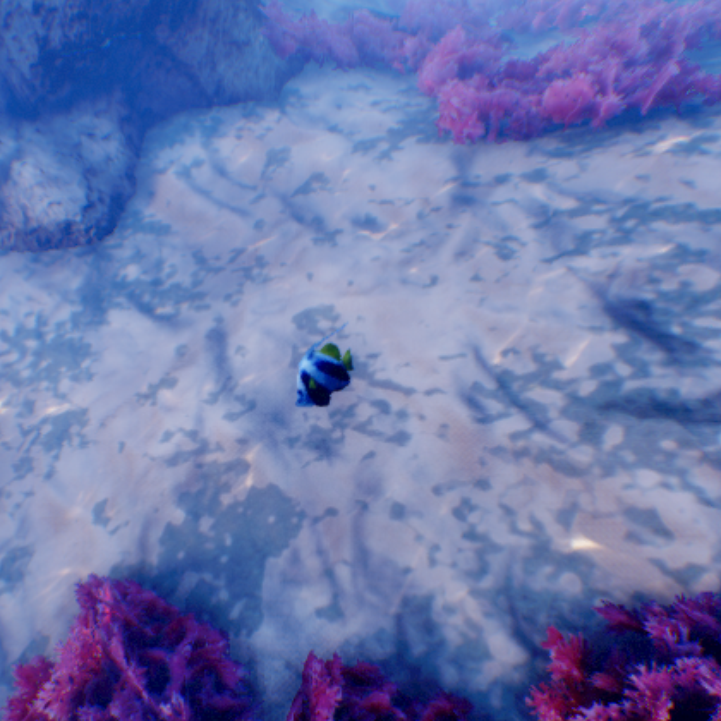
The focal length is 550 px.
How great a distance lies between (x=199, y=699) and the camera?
2.74m

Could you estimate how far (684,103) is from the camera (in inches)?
237

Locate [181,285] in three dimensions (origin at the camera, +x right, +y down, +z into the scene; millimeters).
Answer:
(-1936, -765, 5828)

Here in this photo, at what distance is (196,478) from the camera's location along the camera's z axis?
404cm

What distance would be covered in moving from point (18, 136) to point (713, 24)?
8.57 metres

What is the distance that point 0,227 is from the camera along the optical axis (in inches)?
255

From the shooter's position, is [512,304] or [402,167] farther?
[402,167]

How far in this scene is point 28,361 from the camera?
5636mm

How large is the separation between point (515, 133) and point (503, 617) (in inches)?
189

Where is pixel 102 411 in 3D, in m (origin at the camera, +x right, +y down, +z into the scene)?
(-2.41, 0.48, 4.85)

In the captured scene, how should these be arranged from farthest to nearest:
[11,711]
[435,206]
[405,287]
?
[435,206] > [405,287] > [11,711]

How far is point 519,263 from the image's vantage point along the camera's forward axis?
4681 millimetres

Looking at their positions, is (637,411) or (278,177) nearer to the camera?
(637,411)

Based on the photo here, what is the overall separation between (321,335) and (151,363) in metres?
1.72

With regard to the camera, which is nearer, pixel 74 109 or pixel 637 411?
pixel 637 411

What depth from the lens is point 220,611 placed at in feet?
10.7

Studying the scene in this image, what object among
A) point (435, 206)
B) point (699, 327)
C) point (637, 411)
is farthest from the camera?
point (435, 206)

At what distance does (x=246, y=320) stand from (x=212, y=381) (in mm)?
744

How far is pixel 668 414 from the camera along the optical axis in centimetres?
346

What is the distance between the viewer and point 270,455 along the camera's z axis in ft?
13.1

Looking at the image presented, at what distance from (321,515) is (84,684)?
1.73 m

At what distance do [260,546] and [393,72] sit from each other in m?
7.64

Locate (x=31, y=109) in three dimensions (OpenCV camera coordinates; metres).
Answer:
(-4.02, -3.01, 6.73)
